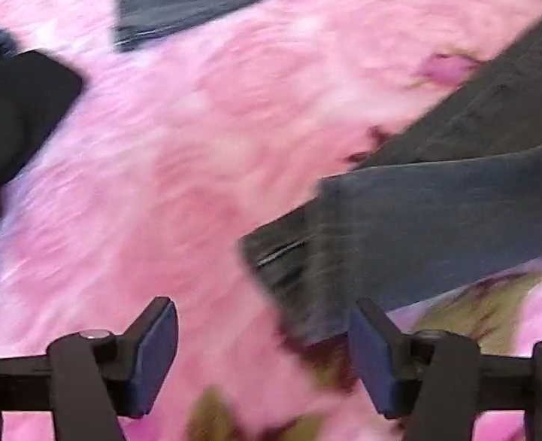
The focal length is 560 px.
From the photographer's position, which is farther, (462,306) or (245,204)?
(245,204)

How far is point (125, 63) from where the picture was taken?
0.418m

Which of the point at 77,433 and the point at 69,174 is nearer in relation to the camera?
the point at 77,433

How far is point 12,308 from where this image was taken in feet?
0.904

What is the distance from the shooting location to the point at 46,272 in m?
0.285

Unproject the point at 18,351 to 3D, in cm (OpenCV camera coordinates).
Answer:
(-12.5, 6.6, 25.4)

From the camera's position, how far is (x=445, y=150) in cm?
25.1

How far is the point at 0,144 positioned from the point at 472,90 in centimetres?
28.6

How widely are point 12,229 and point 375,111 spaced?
0.225m

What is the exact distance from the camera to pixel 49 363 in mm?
88

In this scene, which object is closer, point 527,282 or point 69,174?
point 527,282

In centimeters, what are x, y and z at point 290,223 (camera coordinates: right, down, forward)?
(0.9, 0.1, 24.6)

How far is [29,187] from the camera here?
346 millimetres

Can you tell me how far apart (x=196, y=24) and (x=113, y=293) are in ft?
0.804

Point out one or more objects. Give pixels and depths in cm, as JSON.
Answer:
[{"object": "pink blanket", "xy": [201, 115], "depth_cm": 33.4}]

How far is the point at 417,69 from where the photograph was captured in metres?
0.298

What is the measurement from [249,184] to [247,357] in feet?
0.314

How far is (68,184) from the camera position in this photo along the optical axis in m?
0.333
